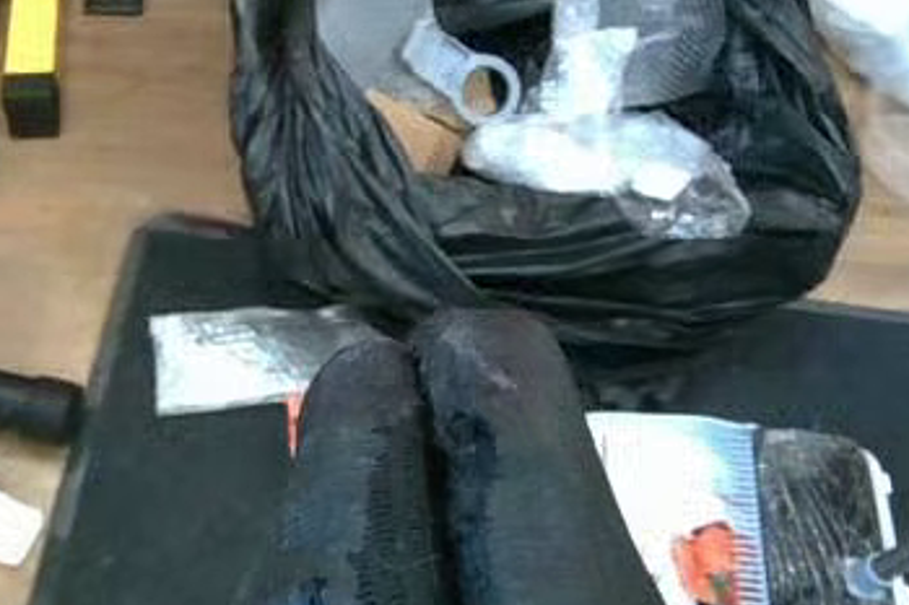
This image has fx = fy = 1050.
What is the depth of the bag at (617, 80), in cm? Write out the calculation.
Real size ≈ 46.0 cm
Endpoints: (234, 86), (829, 77)
Apparent size = √((829 - 234)² + (86 - 77)²) = 595 px
Distance = focal length · real size / apparent size = 1050 · 46.0 / 595 = 81.2 cm
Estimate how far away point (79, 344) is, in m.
0.88
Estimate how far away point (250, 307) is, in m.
0.90
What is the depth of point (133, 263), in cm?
92.5
